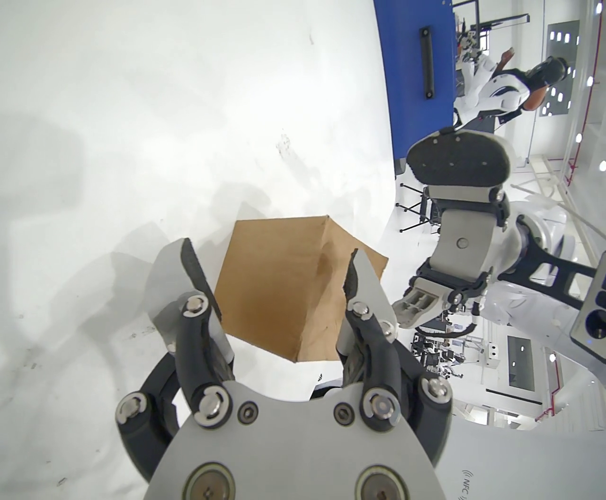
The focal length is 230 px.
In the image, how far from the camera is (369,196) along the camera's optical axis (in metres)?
0.426

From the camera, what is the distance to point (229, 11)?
0.150m

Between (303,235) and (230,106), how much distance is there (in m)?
0.113

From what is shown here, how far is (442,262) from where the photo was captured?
18.5cm

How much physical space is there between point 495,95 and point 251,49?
2217mm

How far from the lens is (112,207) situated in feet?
0.357

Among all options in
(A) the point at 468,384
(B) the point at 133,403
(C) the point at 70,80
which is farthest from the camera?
(A) the point at 468,384

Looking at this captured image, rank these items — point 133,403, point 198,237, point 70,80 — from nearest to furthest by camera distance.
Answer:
point 133,403 → point 70,80 → point 198,237

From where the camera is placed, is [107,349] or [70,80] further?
[107,349]

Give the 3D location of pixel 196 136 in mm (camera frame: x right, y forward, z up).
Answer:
(-63, 142, 76)

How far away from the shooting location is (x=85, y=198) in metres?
0.100

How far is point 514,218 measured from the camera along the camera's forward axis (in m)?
0.177

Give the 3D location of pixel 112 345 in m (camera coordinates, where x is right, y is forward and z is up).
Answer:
(-0.095, 0.113, -0.047)

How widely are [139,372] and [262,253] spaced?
3.88 inches

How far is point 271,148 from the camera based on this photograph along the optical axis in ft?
0.654

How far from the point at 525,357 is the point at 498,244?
735.9 centimetres

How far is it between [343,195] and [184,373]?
0.310 metres

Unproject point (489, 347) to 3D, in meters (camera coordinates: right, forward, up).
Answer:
(4.886, 5.409, -2.318)

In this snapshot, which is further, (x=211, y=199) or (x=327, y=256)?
(x=211, y=199)

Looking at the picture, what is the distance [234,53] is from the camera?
15.8cm

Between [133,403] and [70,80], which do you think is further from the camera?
[70,80]

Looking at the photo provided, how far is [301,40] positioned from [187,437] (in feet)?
1.036

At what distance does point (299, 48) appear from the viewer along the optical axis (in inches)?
8.62
